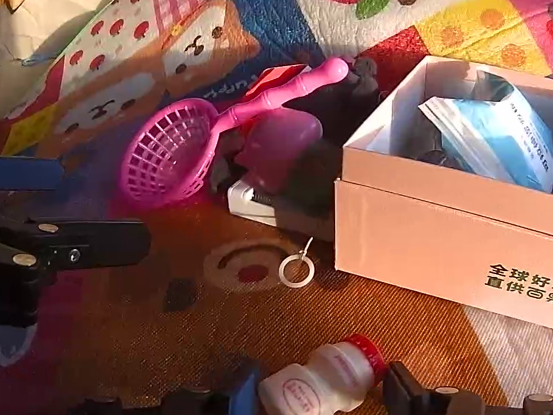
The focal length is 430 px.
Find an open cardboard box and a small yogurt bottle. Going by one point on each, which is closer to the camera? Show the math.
Open cardboard box: at (534, 259), depth ≈ 16.5 cm
Small yogurt bottle: at (324, 392), depth ≈ 14.1 cm
Comparison: 14.1 < 16.5
Closer to the camera: small yogurt bottle
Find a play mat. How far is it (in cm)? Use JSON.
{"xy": [142, 330], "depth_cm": 19.1}
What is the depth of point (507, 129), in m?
0.219
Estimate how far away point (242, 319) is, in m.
0.197
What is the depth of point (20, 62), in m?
1.127
